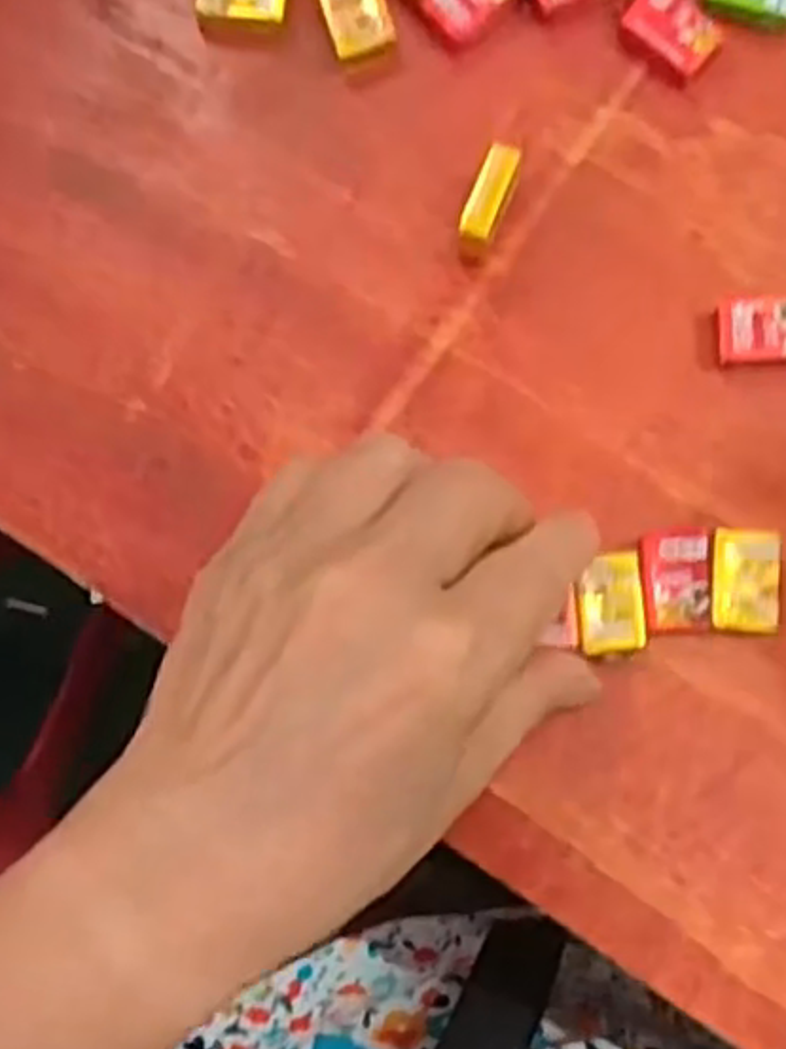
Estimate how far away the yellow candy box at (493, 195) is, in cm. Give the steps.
Edges: (511, 145), (466, 247)
True size ≈ 3.0 cm
Size in the image = sqrt((511 - 466)^2 + (247 - 145)^2) = 111 px
Focal length ≈ 1160 px
Depth = focal length * true size / size in the image = 1160 * 3.0 / 111 = 31.4 cm
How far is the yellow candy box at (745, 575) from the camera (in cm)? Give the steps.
Edges: (746, 530), (744, 635)
True size ≈ 2.7 cm
Size in the image = sqrt((746 - 744)^2 + (635 - 530)^2) = 105 px
Depth = focal length * true size / size in the image = 1160 * 2.7 / 105 = 29.8 cm
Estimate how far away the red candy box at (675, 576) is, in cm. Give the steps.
Edges: (676, 531), (676, 634)
True size ≈ 2.7 cm
Size in the image = 634 - 531 = 103 px
Depth = focal length * true size / size in the image = 1160 * 2.7 / 103 = 30.4 cm
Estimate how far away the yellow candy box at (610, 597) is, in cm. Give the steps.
Edges: (610, 551), (610, 658)
True size ≈ 2.8 cm
Size in the image = 658 - 551 = 107 px
Depth = focal length * true size / size in the image = 1160 * 2.8 / 107 = 30.4 cm
